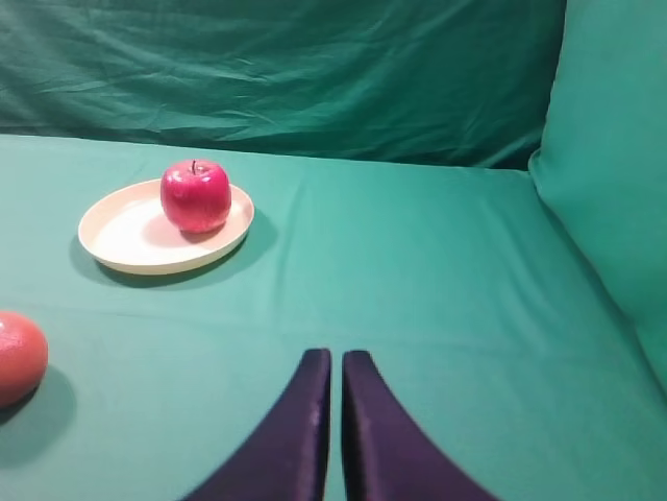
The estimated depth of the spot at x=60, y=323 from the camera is 47 cm.
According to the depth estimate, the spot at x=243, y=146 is 79 cm from the camera.
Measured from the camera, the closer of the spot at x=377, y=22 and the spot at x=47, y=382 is the spot at x=47, y=382.
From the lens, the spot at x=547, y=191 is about 64 cm away.
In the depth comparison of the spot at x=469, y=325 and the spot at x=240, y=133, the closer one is the spot at x=469, y=325.
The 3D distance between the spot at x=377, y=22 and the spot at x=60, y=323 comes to 51 cm.
